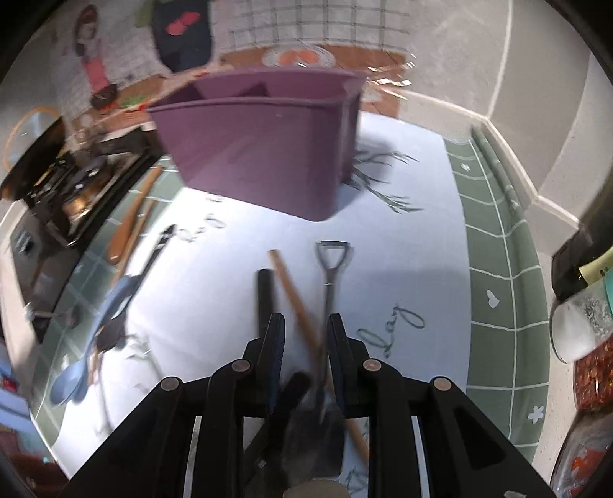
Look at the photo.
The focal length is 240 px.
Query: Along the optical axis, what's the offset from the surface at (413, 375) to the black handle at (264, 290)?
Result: ~0.038 meters
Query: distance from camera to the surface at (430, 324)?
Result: ~0.141 meters
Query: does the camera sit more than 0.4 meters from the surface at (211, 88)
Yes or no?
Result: No
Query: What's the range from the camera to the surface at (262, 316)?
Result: ~0.151 meters
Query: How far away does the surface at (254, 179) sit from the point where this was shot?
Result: ~0.179 meters
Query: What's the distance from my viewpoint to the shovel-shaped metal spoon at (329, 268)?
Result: ~0.170 meters
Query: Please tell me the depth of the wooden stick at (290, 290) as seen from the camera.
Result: ~0.161 meters
